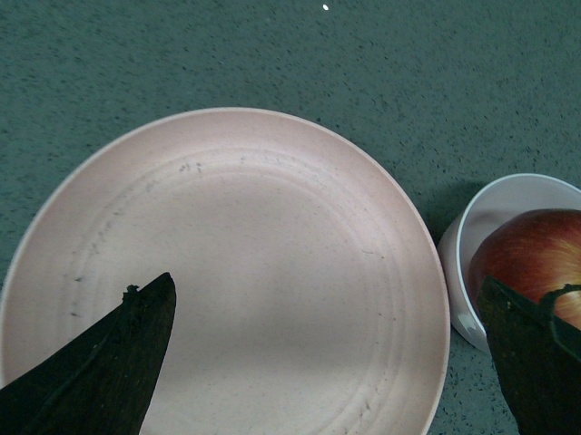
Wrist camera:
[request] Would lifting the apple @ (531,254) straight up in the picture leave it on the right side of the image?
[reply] yes
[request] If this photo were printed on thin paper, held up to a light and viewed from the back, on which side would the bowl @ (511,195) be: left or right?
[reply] left
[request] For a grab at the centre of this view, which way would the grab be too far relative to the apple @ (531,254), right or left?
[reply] left
